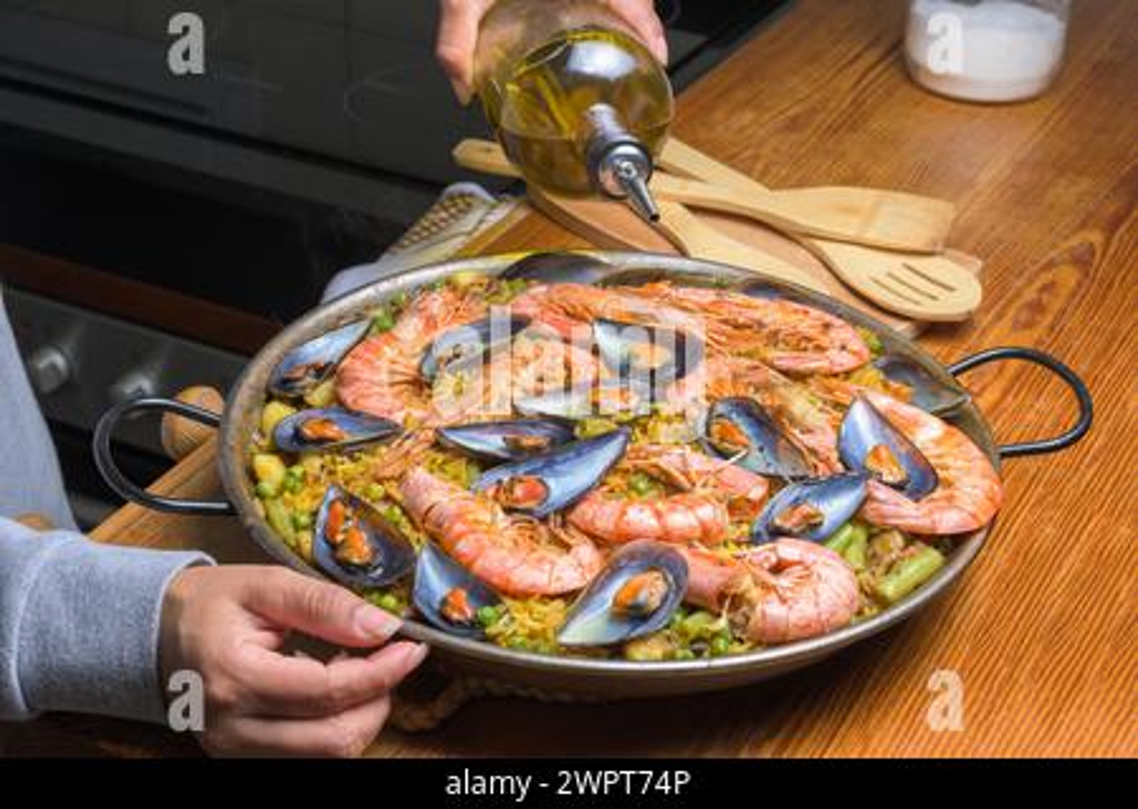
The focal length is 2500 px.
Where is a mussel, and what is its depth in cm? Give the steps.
Position in the image: (555, 474)
Opposite edges: (474, 489), (628, 441)
Span in the image = √((628 − 474)² + (489 − 441)²) = 161 px
Physical span ≈ 7.2 cm
Depth = focal length × physical span ÷ span in the image = 2500 × 7.2 ÷ 161 = 111.8 cm
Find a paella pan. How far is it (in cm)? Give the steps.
Position in the image: (613, 466)
Opposite edges: (97, 436), (1068, 443)
Span in the image = √((1068 − 97)² + (443 − 436)²) = 971 px
Physical span ≈ 44.1 cm
Depth = focal length × physical span ÷ span in the image = 2500 × 44.1 ÷ 971 = 113.5 cm
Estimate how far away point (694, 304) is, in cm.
125.9
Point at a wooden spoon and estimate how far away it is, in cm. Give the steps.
Position in the image: (790, 206)
Opposite edges: (456, 155), (947, 231)
Span in the image = √((947 − 456)² + (231 − 155)²) = 497 px
Physical span ≈ 28.6 cm
Depth = focal length × physical span ÷ span in the image = 2500 × 28.6 ÷ 497 = 143.9 cm
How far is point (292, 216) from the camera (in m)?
1.562
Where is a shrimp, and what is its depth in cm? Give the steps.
Position in the image: (767, 327)
Opposite edges: (618, 289), (868, 360)
Span in the image = √((868 − 618)² + (360 − 289)²) = 260 px
Physical span ≈ 13.0 cm
Depth = focal length × physical span ÷ span in the image = 2500 × 13.0 ÷ 260 = 125.0 cm
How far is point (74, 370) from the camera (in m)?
1.678
